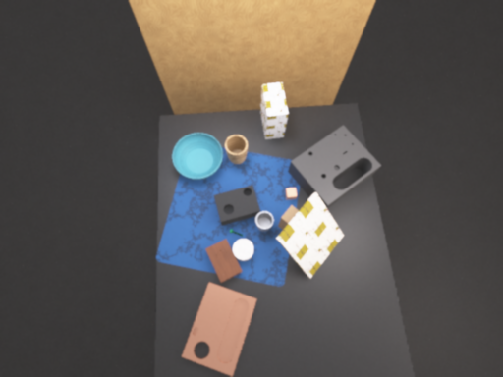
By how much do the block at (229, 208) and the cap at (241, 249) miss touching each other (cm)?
About 5.8 centimetres.
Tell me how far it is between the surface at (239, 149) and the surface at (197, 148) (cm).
About 12.9 centimetres.
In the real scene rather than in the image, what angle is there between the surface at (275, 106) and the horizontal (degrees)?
About 0 degrees.
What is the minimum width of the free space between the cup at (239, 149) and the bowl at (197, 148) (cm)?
About 1.1 centimetres.
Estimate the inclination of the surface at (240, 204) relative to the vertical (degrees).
About 90 degrees.
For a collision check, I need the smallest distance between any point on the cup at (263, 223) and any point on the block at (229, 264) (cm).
About 9.3 centimetres.
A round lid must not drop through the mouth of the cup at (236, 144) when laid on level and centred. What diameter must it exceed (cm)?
About 5.7 centimetres.
